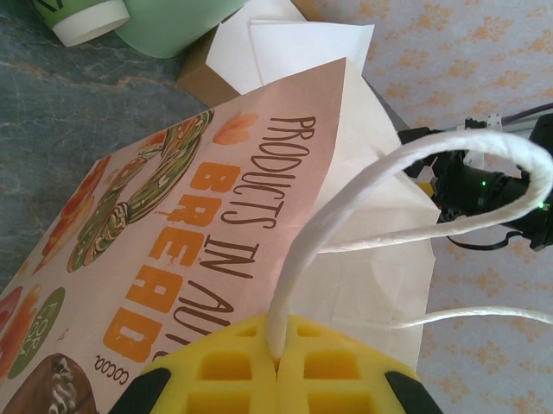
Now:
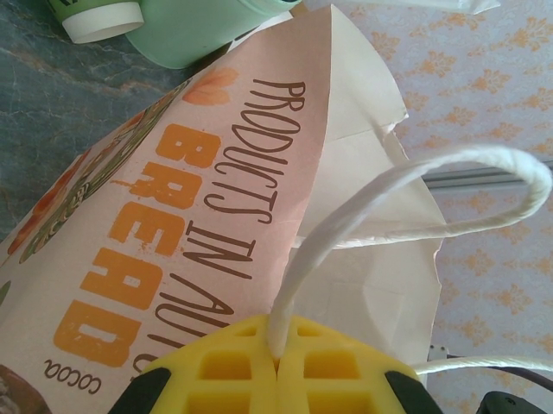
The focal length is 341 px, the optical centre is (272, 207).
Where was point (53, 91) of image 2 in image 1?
[54, 97]
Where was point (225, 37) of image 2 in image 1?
[211, 21]
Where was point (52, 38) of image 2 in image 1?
[45, 44]
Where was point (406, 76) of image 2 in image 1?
[403, 33]
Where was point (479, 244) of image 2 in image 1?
hidden
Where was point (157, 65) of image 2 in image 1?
[149, 56]
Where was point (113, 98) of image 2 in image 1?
[111, 96]
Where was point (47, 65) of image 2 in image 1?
[45, 71]
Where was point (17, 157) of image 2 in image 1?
[31, 164]
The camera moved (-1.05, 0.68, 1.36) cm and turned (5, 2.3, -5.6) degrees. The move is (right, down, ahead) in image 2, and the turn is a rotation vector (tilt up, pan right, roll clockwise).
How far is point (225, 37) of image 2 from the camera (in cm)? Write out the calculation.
Same point in image 1: (211, 21)
Lens distortion: small
Corrected for the turn = (211, 21) rotated by (-5, -2.3, 5.6) degrees = (216, 51)
Parallax in y = 51 − 37 = 14 px
Pixels from centre = 51 − 207 = -156 px
Depth = (focal length × move down − pixels from centre × move ahead) / parallax = (341 × 0.68 − (-156) × 1.36) / 14 = (231.88 − (-212.16)) / 14 = 444.04 / 14 = 31.7 cm
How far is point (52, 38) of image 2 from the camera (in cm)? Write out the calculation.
Same point in image 1: (45, 44)
Lens distortion: small
Corrected for the turn = (45, 44) rotated by (-5, -2.3, 5.6) degrees = (50, 54)
Parallax in y = 54 − 38 = 16 px
Pixels from centre = 54 − 207 = -153 px
Depth = (focal length × move down − pixels from centre × move ahead) / parallax = (341 × 0.68 − (-153) × 1.36) / 16 = (231.88 − (-208.08)) / 16 = 439.96 / 16 = 27.5 cm
